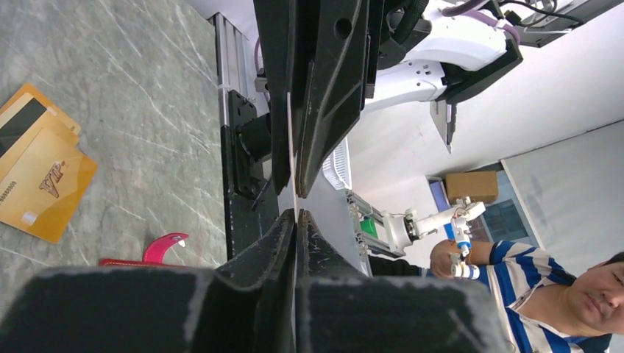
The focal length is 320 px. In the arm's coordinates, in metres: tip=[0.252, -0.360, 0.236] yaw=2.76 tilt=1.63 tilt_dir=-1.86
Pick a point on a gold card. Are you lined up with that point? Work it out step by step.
Gold card: at (44, 185)
Going straight down, the gripper lands at: (56, 313)
Error right in the image ≈ -0.060 m
Error up in the image ≈ 0.082 m
Image right, in the arm's axes = (cos(yaw), sin(yaw)) = (cos(2.76), sin(2.76)) = (-0.928, 0.372)
Image up, in the arm's axes = (-sin(yaw), cos(yaw)) = (-0.372, -0.928)
Move = error right · image right + error up · image up = -0.060 · (-0.928, 0.372) + 0.082 · (-0.372, -0.928) = (0.025, -0.098) m
New position = tip + move = (0.252, -0.360) + (0.025, -0.098) = (0.277, -0.458) m
Length of the move = √(0.025² + (-0.098)²) = 0.101 m
Lined up (within 0.02 m)? 0.101 ≥ 0.02, so no
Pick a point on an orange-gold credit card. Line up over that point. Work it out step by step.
Orange-gold credit card: at (26, 88)
Going straight down, the gripper lands at: (56, 313)
Error right in the image ≈ -0.115 m
Error up in the image ≈ 0.145 m
Image right, in the arm's axes = (cos(yaw), sin(yaw)) = (cos(2.76), sin(2.76)) = (-0.928, 0.372)
Image up, in the arm's axes = (-sin(yaw), cos(yaw)) = (-0.372, -0.928)
Move = error right · image right + error up · image up = -0.115 · (-0.928, 0.372) + 0.145 · (-0.372, -0.928) = (0.053, -0.177) m
New position = tip + move = (0.252, -0.360) + (0.053, -0.177) = (0.305, -0.537) m
Length of the move = √(0.053² + (-0.177)²) = 0.185 m
Lined up already (within 0.02 m)? 0.185 ≥ 0.02, so no
